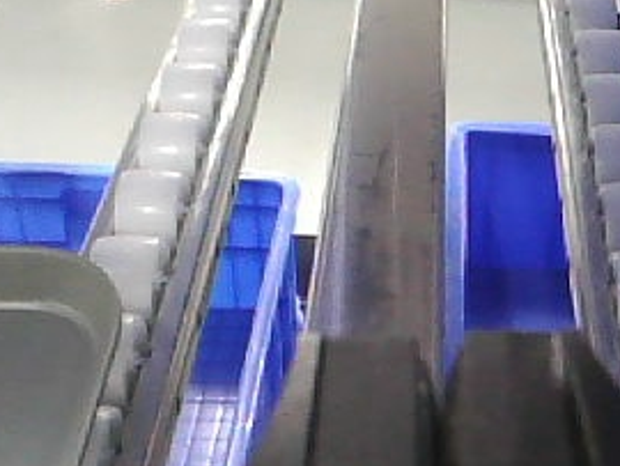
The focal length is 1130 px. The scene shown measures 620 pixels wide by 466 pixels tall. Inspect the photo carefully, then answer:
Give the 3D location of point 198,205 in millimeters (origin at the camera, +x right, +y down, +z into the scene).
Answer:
(-42, -11, 436)

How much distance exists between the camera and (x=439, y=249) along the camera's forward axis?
1.194ft

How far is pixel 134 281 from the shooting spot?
395 mm

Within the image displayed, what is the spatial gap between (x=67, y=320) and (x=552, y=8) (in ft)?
0.94

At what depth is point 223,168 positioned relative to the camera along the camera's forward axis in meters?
0.46

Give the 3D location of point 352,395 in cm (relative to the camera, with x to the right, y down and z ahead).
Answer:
(0.4, 1.4, 10.1)

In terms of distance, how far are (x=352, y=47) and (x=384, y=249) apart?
16.2 centimetres

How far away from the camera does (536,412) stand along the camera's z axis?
0.320 feet

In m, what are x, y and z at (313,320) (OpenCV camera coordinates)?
(0.001, 0.025, 0.334)

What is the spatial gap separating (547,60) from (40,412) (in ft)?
0.97

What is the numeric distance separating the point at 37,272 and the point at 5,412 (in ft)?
0.15

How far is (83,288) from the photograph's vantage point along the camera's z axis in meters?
0.35

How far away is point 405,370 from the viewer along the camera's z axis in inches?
4.06

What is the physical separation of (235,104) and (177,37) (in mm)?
61

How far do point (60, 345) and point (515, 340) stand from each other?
0.26m

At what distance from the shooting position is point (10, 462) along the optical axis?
32.3 cm

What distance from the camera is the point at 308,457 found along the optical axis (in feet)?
0.31

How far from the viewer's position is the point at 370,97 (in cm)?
45.3
